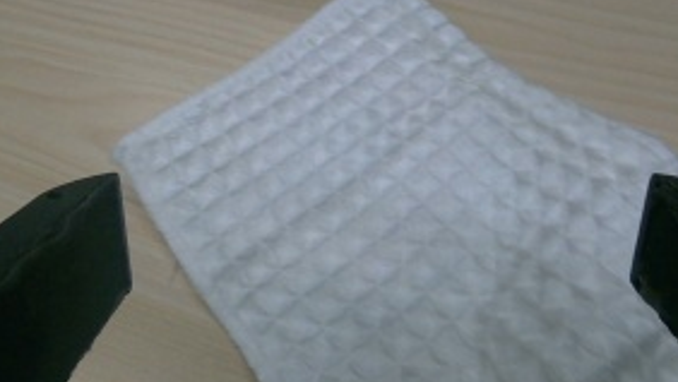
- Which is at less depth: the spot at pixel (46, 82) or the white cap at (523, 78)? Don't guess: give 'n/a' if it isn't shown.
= n/a
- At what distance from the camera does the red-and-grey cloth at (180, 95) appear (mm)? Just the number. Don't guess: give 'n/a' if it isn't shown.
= n/a
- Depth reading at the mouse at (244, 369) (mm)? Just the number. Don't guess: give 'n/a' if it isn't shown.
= n/a
